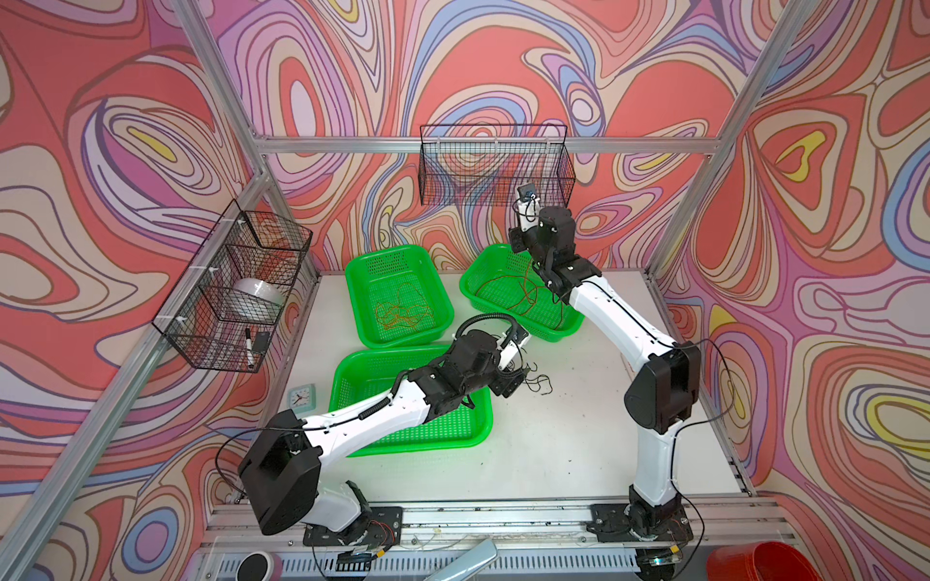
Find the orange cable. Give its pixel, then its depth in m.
(410, 309), 1.117 m
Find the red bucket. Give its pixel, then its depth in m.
(755, 558), 0.590 m
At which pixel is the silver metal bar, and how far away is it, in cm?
(474, 559), 66.3 cm
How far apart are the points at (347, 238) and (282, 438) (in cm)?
82.3
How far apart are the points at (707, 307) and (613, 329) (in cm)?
61.0
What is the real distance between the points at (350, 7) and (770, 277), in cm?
107.3
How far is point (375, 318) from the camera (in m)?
1.096
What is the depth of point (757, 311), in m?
0.825
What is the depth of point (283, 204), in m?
1.039
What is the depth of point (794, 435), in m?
0.732
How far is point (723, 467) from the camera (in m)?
0.841
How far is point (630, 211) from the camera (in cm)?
112.0
